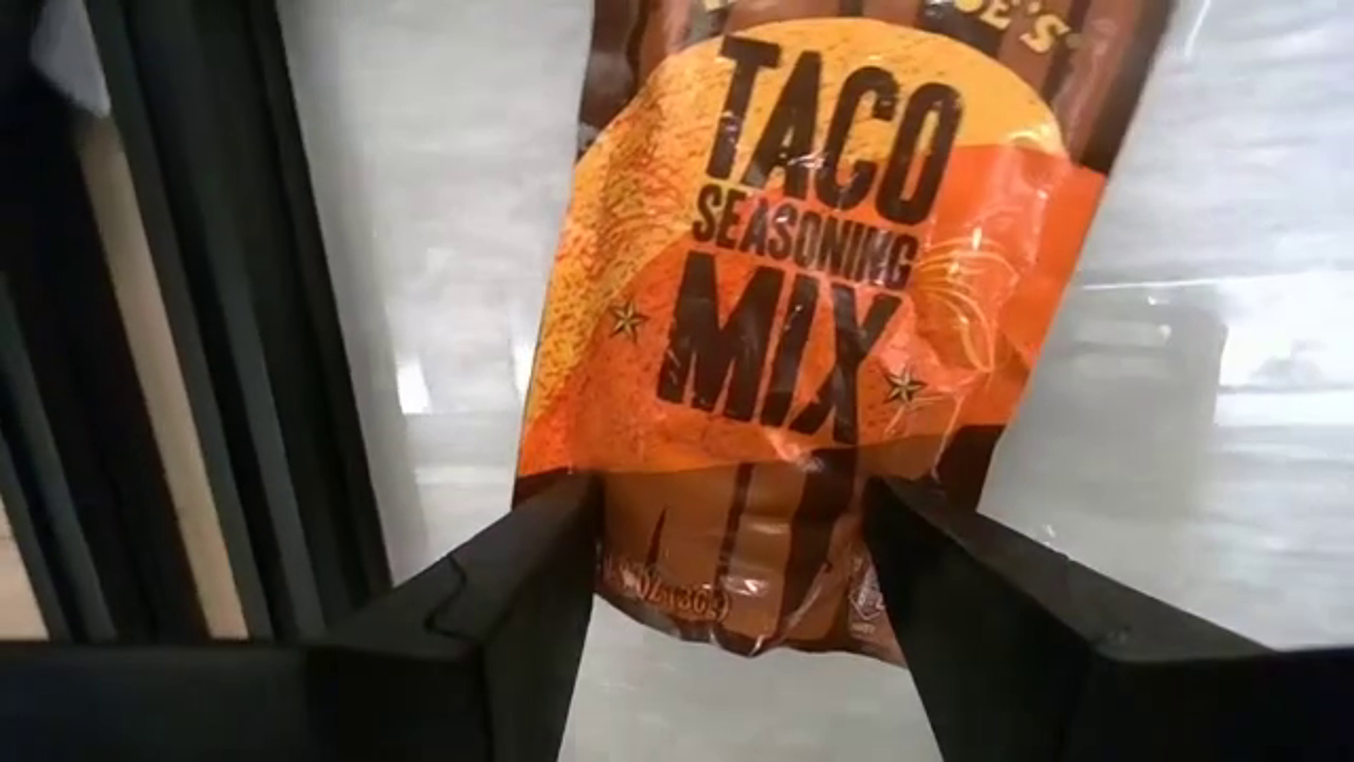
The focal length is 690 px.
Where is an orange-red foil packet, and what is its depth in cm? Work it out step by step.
Location: (849, 155)
Endpoints: (557, 258), (1042, 342)
Span in pixels = sqrt((1042 - 557)**2 + (342 - 258)**2) = 492 px
Physical span ~ 6.9 cm
Distance from the camera = focal length * physical span / span in pixels = 690 * 6.9 / 492 = 9.7 cm
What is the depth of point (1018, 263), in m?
0.09
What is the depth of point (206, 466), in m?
0.13
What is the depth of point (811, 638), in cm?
10.6
